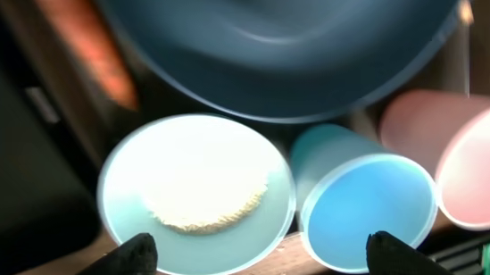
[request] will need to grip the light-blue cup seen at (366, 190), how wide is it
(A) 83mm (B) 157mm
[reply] (A) 83mm
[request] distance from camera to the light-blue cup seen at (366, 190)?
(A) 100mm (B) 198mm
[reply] (B) 198mm
